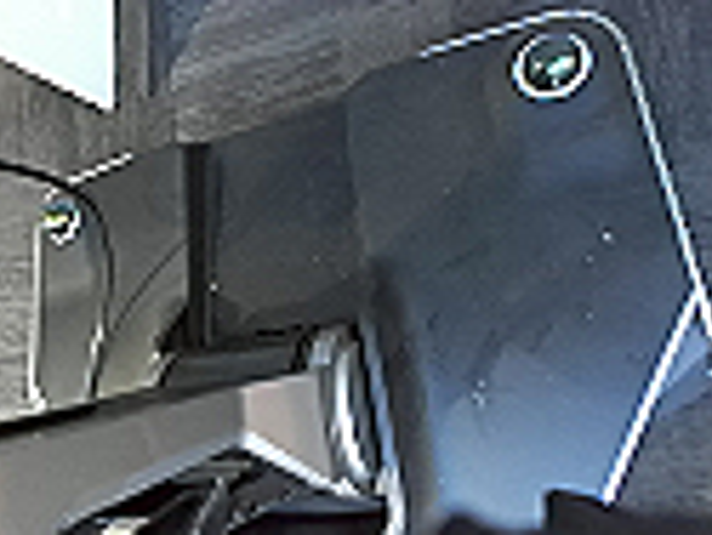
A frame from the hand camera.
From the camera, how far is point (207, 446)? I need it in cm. 22.4 cm
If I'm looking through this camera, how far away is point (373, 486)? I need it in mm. 372 mm
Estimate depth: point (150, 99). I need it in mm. 879 mm
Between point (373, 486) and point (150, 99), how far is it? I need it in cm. 79.5 cm
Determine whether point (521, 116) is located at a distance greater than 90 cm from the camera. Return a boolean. False
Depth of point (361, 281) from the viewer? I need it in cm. 46.4 cm
